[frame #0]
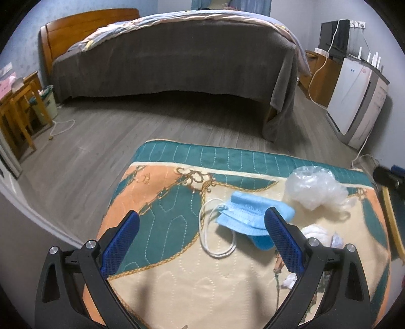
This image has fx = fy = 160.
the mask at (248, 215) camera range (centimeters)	16
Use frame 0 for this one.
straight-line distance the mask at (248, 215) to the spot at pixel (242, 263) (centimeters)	5
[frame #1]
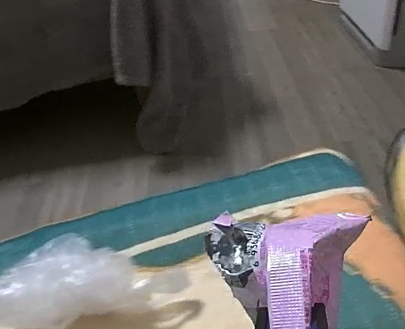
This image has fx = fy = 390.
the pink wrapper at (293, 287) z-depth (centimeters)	10
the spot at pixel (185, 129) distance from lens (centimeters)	79
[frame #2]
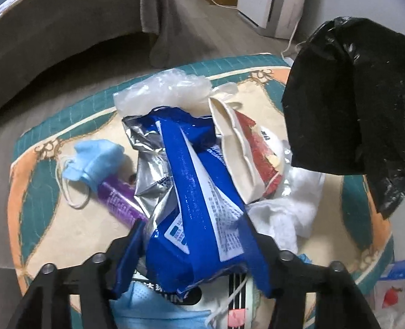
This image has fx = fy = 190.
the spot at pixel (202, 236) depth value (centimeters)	10
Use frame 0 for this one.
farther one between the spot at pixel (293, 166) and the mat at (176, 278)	spot at pixel (293, 166)
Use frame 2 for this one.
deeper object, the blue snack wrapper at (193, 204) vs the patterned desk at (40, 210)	patterned desk
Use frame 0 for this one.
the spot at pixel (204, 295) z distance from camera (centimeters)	11
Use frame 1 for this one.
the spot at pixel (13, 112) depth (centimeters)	97
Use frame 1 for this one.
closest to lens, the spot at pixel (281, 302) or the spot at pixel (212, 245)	spot at pixel (281, 302)
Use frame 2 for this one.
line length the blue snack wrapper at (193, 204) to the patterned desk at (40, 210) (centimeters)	20
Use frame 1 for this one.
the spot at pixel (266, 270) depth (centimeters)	11
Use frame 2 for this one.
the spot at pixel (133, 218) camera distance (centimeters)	14
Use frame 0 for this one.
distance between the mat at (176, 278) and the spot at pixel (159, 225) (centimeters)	6
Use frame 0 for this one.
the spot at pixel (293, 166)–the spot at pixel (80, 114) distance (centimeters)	120
